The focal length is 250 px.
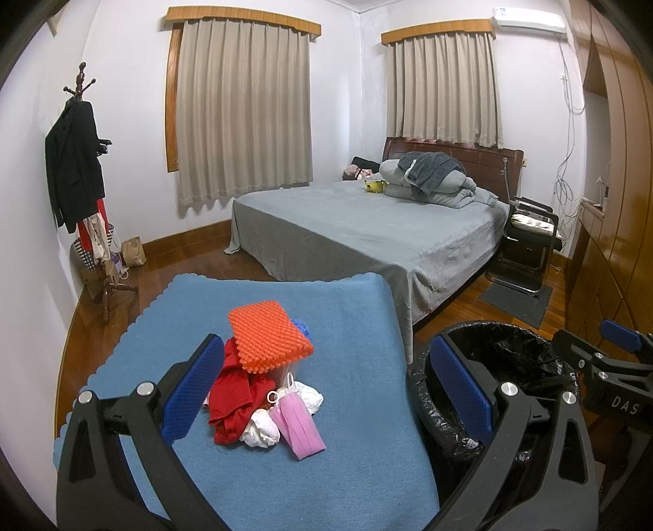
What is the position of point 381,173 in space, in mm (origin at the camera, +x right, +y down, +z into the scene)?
(458, -834, 2079)

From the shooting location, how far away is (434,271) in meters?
1.046

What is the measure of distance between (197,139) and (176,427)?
2578 mm

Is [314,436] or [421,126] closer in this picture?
[314,436]

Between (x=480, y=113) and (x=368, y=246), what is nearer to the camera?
(x=368, y=246)

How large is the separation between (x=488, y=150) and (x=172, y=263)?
3.346 meters

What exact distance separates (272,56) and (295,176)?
1540 millimetres

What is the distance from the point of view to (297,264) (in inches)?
57.02

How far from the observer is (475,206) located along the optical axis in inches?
69.80

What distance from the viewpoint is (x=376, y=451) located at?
26.0 centimetres

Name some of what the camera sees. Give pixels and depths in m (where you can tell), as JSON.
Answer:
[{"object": "pink face mask", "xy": [298, 425], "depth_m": 0.262}, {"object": "red cloth", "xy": [237, 396], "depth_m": 0.267}, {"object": "blue-covered table", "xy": [347, 429], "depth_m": 0.294}, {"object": "coat rack", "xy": [80, 88]}, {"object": "grey-covered bed", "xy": [367, 229], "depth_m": 1.179}, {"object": "dark mat", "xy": [518, 298], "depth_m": 1.394}]

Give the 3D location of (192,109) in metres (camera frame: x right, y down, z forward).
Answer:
(-1.311, -1.514, 1.790)

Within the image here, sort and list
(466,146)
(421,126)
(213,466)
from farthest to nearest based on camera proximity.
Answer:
(421,126) > (466,146) > (213,466)

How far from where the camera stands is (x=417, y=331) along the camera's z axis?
1194mm

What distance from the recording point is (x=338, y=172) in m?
3.351

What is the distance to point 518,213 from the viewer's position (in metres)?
1.423

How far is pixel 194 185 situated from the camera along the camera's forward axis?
2.132m

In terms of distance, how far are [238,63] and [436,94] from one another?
223.7 cm
